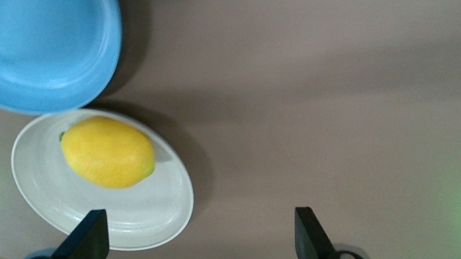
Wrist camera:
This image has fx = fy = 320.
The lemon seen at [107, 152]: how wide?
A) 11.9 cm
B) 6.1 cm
B

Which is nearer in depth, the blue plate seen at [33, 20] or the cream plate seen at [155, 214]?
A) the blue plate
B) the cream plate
A

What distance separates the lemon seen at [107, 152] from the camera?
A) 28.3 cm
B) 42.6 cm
A

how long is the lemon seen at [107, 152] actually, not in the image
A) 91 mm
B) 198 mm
A

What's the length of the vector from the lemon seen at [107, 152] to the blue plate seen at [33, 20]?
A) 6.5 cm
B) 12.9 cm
B

